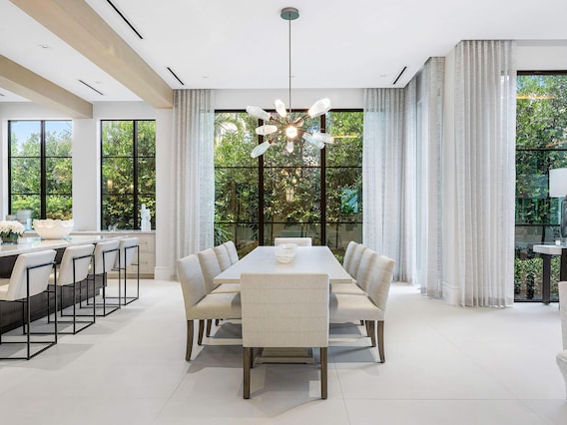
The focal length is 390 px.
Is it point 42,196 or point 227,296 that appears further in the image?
point 42,196

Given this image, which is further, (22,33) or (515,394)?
(22,33)

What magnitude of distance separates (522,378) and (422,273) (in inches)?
115

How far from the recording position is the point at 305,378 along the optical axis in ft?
8.98

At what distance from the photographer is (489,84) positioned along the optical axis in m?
4.74

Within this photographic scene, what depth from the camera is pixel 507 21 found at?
4.22 metres

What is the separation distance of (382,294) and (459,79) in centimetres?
326

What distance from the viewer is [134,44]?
482 centimetres

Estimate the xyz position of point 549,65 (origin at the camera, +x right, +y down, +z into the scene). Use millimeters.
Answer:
(3521, -1948, 5072)

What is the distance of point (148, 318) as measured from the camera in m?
4.37

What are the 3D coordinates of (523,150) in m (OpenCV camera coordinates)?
(3.24, -0.84, 5.18)

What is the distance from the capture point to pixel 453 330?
3.83 m

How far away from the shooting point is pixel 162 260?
22.4 ft

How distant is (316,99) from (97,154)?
416cm

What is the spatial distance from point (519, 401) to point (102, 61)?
5.10 m

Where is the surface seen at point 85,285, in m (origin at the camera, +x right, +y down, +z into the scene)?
(-2.57, 0.95, 5.09)

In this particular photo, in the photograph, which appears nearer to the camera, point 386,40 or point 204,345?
point 204,345

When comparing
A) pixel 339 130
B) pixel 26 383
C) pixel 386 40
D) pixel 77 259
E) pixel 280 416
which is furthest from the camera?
pixel 339 130

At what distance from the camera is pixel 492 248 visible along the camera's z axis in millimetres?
4698

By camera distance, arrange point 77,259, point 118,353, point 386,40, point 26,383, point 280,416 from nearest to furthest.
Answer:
1. point 280,416
2. point 26,383
3. point 118,353
4. point 77,259
5. point 386,40

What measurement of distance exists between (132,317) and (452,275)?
3.90 m

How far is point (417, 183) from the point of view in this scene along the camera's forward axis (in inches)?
245

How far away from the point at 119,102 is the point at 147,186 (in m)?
1.63
